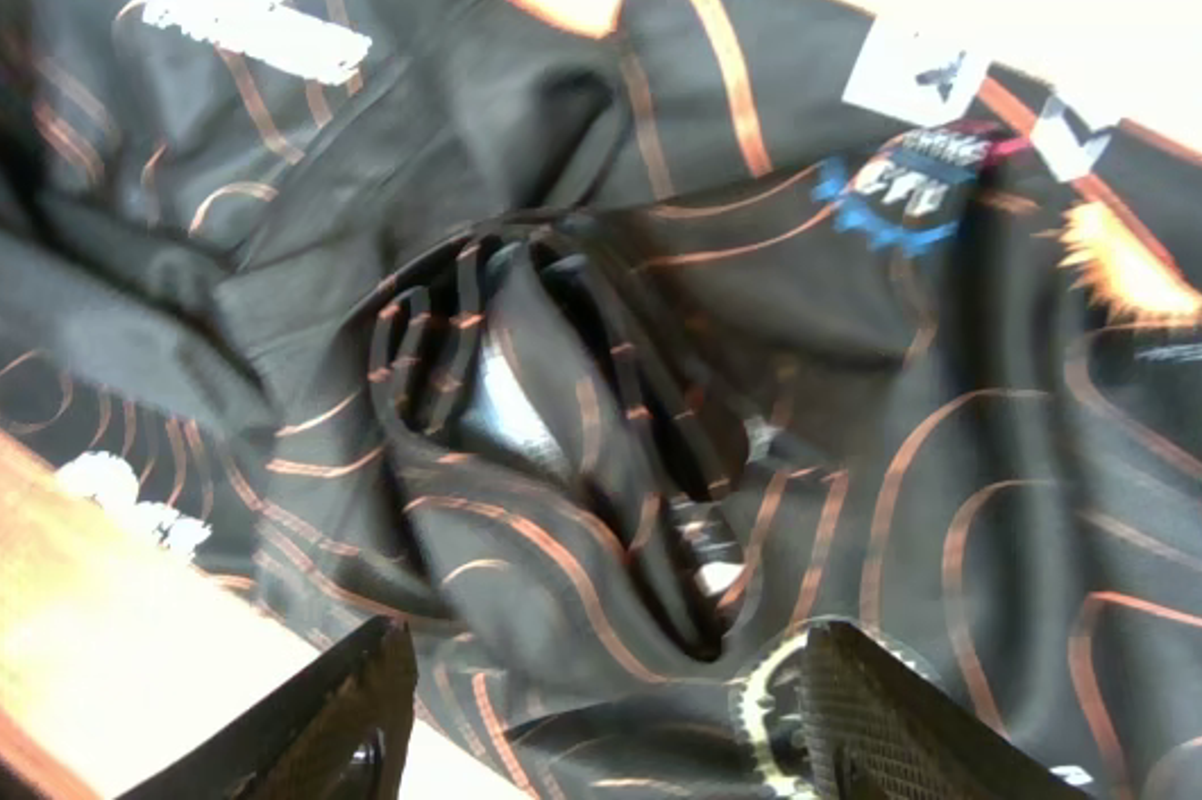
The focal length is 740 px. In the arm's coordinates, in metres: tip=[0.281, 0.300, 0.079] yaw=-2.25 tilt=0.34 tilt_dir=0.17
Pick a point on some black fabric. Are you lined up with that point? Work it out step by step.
Black fabric: at (926, 418)
Going straight down, the gripper lands at: (678, 505)
Offset right in the image ≈ 0.049 m
Offset up in the image ≈ 0.016 m
Image right, in the arm's axes = (cos(yaw), sin(yaw)) = (cos(-2.25), sin(-2.25)) = (-0.628, -0.778)
Image up, in the arm's axes = (-sin(yaw), cos(yaw)) = (0.778, -0.628)
Move = offset right × image right + offset up × image up = 0.049 × (-0.628, -0.778) + 0.016 × (0.778, -0.628) = (-0.018, -0.048) m
Target = tip + move = (0.281, 0.300) + (-0.018, -0.048) = (0.263, 0.252) m
Distance to move = √((-0.018)² + (-0.048)²) = 0.051 m
Lined up (within 0.02 m)? 0.051 ≥ 0.02, so no
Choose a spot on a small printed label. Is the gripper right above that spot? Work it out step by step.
Small printed label: at (917, 75)
Going straight down, the gripper lands at: (678, 505)
Offset right in the image ≈ 0.042 m
Offset up in the image ≈ 0.084 m
Image right, in the arm's axes = (cos(yaw), sin(yaw)) = (cos(-2.25), sin(-2.25)) = (-0.628, -0.778)
Image up, in the arm's axes = (-sin(yaw), cos(yaw)) = (0.778, -0.628)
Move = offset right × image right + offset up × image up = 0.042 × (-0.628, -0.778) + 0.084 × (0.778, -0.628) = (0.039, -0.085) m
Target = tip + move = (0.281, 0.300) + (0.039, -0.085) = (0.320, 0.215) m
Distance to move = √(0.039² + (-0.085)²) = 0.094 m
Lined up (within 0.02 m)? 0.094 ≥ 0.02, so no
